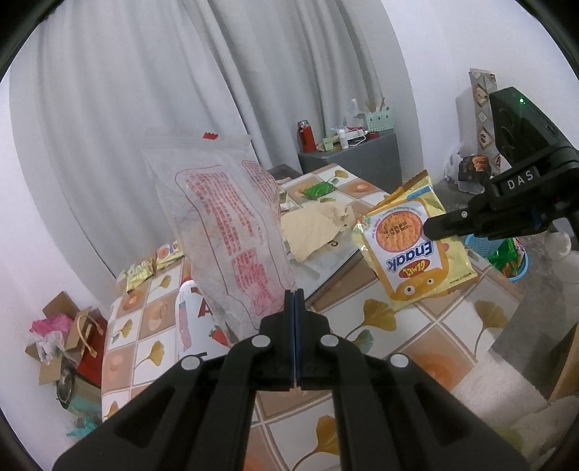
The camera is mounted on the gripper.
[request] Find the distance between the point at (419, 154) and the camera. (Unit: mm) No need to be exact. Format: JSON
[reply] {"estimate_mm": 1157}
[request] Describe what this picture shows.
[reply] Black robotic grippers reach over a tiled surface strewn with packets and other items, with a grey curtain and white walls behind.
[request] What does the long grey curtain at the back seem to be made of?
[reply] It seems to be made of fabric.
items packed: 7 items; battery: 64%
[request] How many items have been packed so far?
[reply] So far, 7 items have been packed.
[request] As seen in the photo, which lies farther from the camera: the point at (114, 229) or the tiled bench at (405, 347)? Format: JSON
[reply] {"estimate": "point at (114, 229)"}
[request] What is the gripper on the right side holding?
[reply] A shiny gold snack packet
